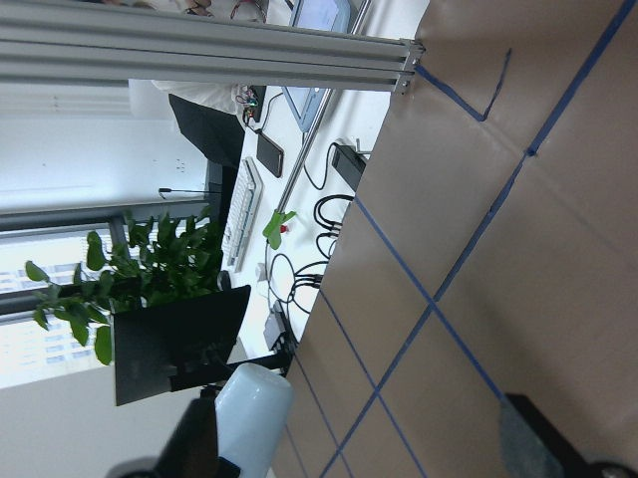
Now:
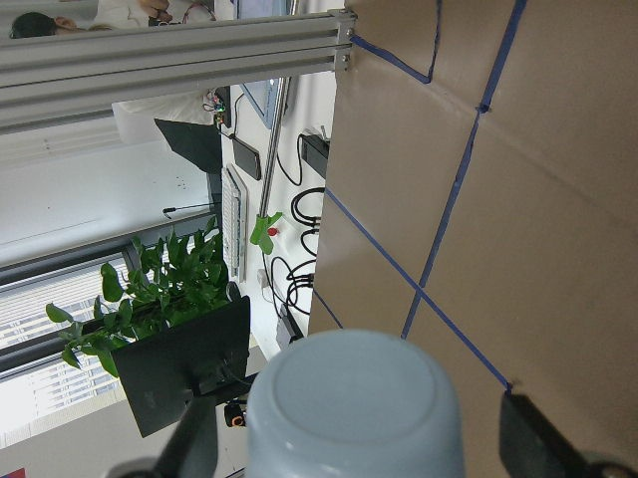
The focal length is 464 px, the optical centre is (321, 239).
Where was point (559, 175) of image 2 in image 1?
[589, 222]
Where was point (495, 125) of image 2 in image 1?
[538, 169]
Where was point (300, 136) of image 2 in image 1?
[333, 144]
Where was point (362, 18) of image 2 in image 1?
[430, 52]
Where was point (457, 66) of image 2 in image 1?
[513, 112]
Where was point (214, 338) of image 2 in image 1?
[210, 320]
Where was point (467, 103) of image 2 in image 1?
[515, 145]
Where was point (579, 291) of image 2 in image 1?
[587, 324]
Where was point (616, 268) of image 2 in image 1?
[625, 309]
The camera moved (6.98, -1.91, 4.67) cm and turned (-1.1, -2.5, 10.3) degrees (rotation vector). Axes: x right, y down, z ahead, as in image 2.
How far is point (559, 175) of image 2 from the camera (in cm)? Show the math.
In image 1: (589, 222)
Lens distortion: small
Without the rotation = (589, 222) rotated by (1.1, 2.5, -10.3) degrees = (609, 162)
Disparity in x = 609 - 559 = 50 px
Pixels from centre = 609 - 321 = 288 px
Depth = (focal length * move right - pixels from centre * move ahead) / disparity = (464 * 6.98 - 288 * 4.67) / 50 = (3238.72 - 1344.96) / 50 = 1893.76 / 50 = 37.9 cm
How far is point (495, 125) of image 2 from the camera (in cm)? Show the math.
In image 1: (538, 169)
Lens distortion: small
Without the rotation = (538, 169) rotated by (1.1, 2.5, -10.3) degrees = (547, 118)
Disparity in x = 547 - 495 = 52 px
Pixels from centre = 547 - 321 = 226 px
Depth = (focal length * move right - pixels from centre * move ahead) / disparity = (464 * 6.98 - 226 * 4.67) / 52 = (3238.72 - 1055.42) / 52 = 2183.3 / 52 = 42.0 cm
